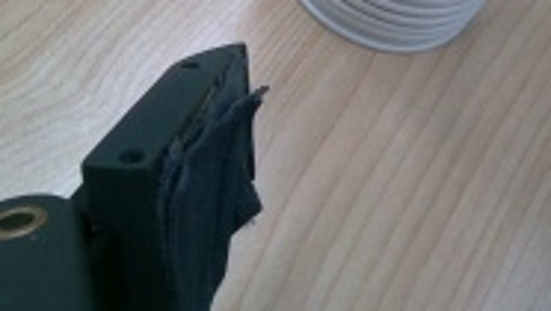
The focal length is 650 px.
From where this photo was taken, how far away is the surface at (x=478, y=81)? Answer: Roughly 0.206 m
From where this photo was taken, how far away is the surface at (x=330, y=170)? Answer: Roughly 0.185 m
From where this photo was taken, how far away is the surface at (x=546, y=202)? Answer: Roughly 0.192 m
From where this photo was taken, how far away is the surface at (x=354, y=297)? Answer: Roughly 0.172 m
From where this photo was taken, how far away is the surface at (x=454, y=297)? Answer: Roughly 0.176 m
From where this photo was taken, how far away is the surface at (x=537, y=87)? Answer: Roughly 0.209 m
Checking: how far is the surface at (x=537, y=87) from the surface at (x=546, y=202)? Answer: Roughly 0.042 m
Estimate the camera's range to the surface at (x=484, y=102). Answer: Roughly 0.203 m
